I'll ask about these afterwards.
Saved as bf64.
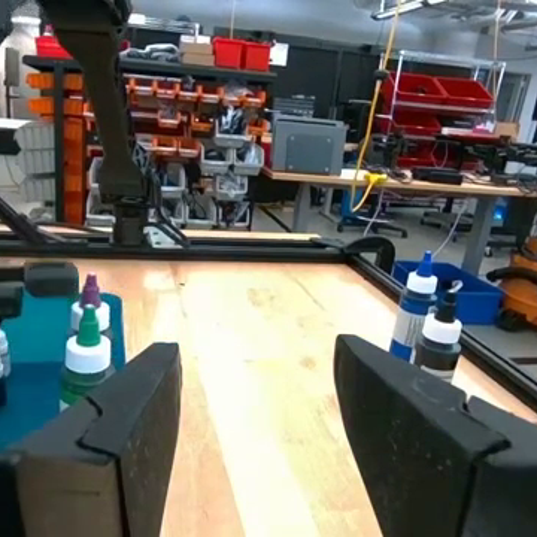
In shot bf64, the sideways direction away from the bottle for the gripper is right.
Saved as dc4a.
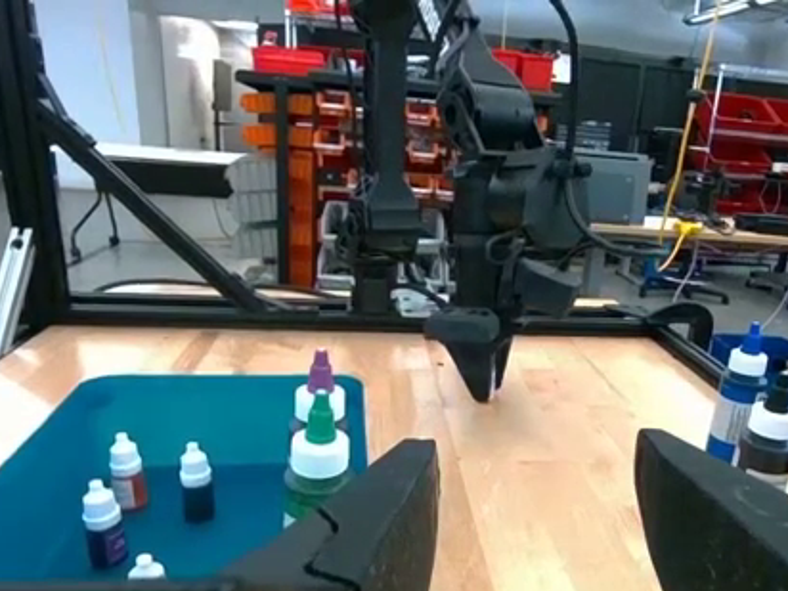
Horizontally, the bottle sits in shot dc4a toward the left.
